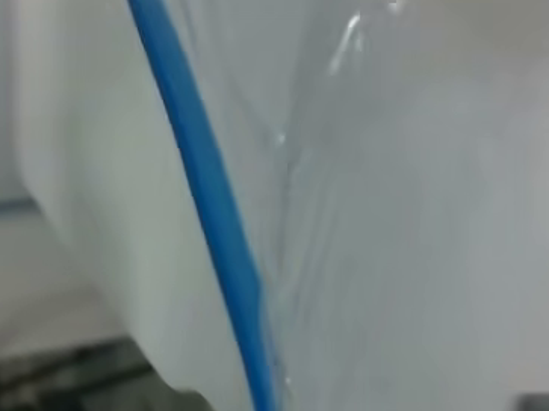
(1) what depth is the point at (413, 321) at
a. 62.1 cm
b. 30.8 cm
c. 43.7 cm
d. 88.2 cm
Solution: b.
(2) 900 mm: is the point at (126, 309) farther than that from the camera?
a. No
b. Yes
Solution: a.
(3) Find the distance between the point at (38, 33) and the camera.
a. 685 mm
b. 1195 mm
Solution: a.
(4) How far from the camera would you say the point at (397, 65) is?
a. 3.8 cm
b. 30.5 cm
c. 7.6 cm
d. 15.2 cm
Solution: b.
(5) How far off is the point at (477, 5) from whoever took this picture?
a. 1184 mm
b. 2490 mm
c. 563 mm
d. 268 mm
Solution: d.
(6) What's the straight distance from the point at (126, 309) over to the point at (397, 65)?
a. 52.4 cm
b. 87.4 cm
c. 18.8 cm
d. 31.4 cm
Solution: d.
